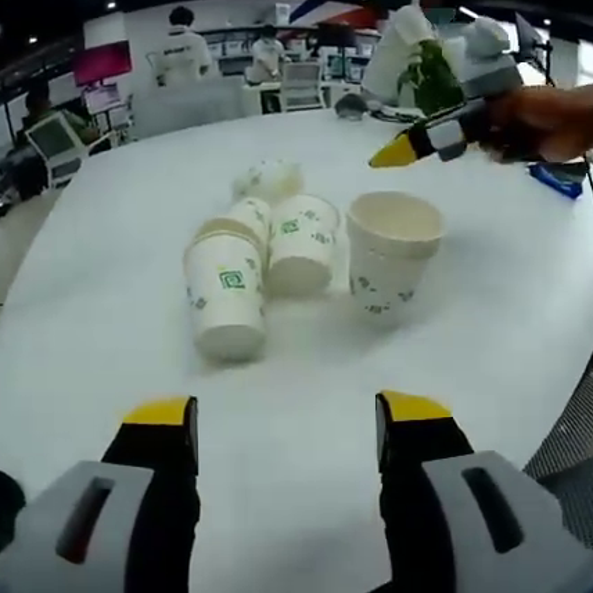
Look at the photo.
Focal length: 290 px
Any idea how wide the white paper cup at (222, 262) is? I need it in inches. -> roughly 2.2 inches
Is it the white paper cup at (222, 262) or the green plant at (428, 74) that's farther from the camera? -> the green plant
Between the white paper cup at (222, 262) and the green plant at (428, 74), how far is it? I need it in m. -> roughly 0.781 meters
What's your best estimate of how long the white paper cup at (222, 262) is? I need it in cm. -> roughly 10.3 centimeters
